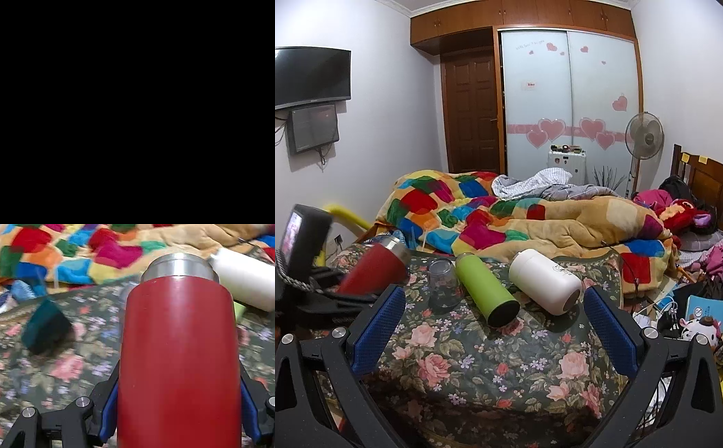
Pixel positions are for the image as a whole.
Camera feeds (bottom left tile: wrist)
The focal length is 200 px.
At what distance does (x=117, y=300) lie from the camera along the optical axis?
0.36m

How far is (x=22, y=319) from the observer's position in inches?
20.05

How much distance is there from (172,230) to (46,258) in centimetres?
45.4

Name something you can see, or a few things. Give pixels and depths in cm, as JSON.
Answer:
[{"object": "dark green block", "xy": [45, 328], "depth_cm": 28.5}, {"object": "red cup", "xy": [179, 389], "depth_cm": 6.7}, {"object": "floral cloth", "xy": [20, 369], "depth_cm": 31.0}]

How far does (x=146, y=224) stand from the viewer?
681 millimetres

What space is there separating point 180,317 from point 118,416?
1.99 inches

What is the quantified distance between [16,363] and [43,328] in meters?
0.11

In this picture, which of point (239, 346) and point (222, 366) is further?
point (239, 346)

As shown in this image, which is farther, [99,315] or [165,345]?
[99,315]

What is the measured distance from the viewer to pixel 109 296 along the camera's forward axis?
37.0 centimetres

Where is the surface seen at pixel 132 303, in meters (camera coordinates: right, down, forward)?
(-0.002, -0.014, 0.088)

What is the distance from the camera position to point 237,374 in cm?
7.9

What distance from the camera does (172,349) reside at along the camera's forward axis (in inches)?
2.79

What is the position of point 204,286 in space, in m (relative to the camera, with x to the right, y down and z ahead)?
(0.029, -0.021, 0.080)

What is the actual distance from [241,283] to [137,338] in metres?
0.27

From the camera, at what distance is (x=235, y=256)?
0.28 meters

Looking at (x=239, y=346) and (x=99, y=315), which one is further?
(x=99, y=315)

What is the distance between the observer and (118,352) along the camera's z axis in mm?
303
